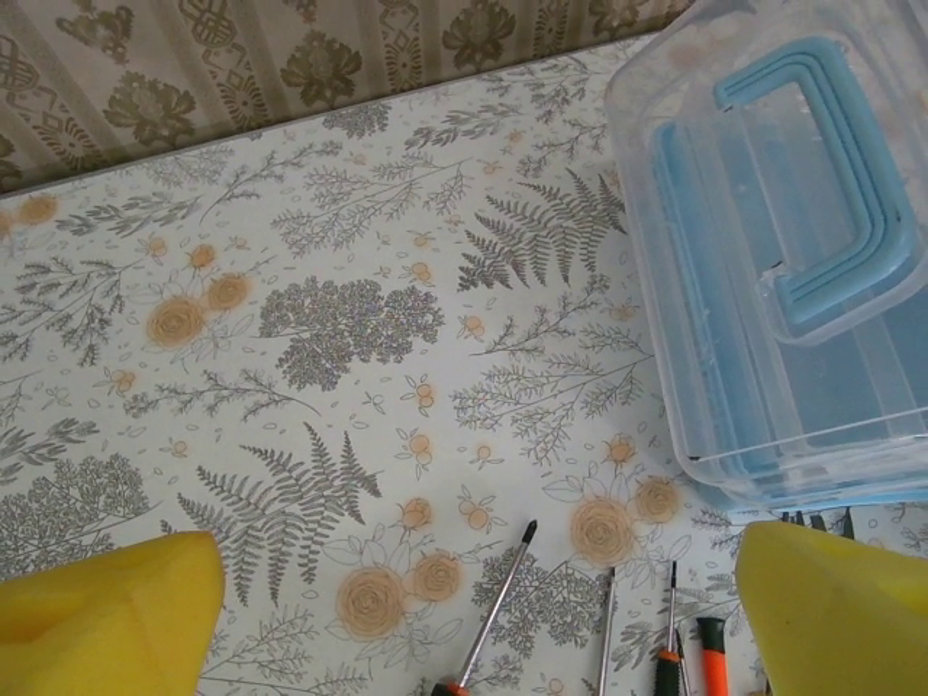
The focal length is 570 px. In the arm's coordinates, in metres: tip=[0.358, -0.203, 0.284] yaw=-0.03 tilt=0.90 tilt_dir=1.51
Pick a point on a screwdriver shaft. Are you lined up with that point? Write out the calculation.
Screwdriver shaft: pixel (500, 601)
Spot straight below the gripper: (461, 600)
Gap right in the picture ≈ 0.024 m
Gap up in the picture ≈ -0.001 m
Picture right, in the arm's axes = (cos(yaw), sin(yaw)) = (cos(-0.03), sin(-0.03)) = (1.000, -0.030)
Picture up, in the arm's axes = (-sin(yaw), cos(yaw)) = (0.030, 1.000)
Move = gap right × picture right + gap up × picture up = 0.024 × (1.000, -0.030) + (-0.001) × (0.030, 1.000) = (0.024, -0.002) m
New position = tip + move = (0.358, -0.203) + (0.024, -0.002) = (0.382, -0.205) m
Distance to move = √(0.024² + (-0.002)²) = 0.024 m
Lined up (within 0.02 m)? 0.024 ≥ 0.02, so no
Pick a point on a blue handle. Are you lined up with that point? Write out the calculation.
Blue handle: pixel (867, 181)
Spot straight below the gripper: (461, 600)
Gap right in the picture ≈ 0.176 m
Gap up in the picture ≈ 0.160 m
Picture right, in the arm's axes = (cos(yaw), sin(yaw)) = (cos(-0.03), sin(-0.03)) = (1.000, -0.030)
Picture up, in the arm's axes = (-sin(yaw), cos(yaw)) = (0.030, 1.000)
Move = gap right × picture right + gap up × picture up = 0.176 × (1.000, -0.030) + 0.160 × (0.030, 1.000) = (0.181, 0.155) m
New position = tip + move = (0.358, -0.203) + (0.181, 0.155) = (0.539, -0.048) m
Distance to move = √(0.181² + 0.155²) = 0.238 m
Lined up (within 0.02 m)? 0.238 ≥ 0.02, so no
